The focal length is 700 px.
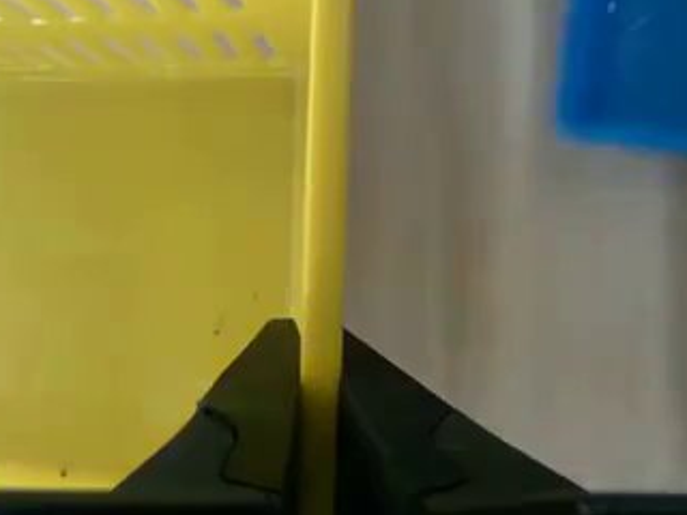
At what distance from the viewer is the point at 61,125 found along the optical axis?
160mm

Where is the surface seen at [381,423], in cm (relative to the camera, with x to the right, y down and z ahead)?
(0.4, 1.7, 7.3)

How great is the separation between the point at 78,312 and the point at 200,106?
0.192 ft

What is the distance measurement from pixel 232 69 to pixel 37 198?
0.192 feet

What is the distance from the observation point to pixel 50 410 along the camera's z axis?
0.546 ft

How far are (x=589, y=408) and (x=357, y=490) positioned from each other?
19.3 centimetres

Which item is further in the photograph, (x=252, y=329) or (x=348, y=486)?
(x=252, y=329)

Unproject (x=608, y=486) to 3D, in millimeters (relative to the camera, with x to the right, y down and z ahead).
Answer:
(88, 77, 250)

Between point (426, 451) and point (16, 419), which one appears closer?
point (426, 451)

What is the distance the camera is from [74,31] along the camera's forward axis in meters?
0.13

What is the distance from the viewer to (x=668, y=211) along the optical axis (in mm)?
245

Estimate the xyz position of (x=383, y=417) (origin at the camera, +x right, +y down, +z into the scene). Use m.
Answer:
(0.004, 0.017, 0.075)

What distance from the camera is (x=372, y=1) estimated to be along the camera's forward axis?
26.7cm

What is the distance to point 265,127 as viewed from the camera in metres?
0.15

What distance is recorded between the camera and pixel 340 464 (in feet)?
0.28

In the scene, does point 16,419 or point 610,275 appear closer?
point 16,419

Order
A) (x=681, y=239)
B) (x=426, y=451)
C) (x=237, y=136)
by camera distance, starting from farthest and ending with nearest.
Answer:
1. (x=681, y=239)
2. (x=237, y=136)
3. (x=426, y=451)

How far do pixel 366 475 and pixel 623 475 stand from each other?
7.97 inches

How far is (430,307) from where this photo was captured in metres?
0.26

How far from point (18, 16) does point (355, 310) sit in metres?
0.17

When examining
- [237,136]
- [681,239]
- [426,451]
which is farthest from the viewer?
[681,239]

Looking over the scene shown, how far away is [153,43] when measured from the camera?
0.443ft

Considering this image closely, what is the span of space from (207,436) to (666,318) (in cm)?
21.4
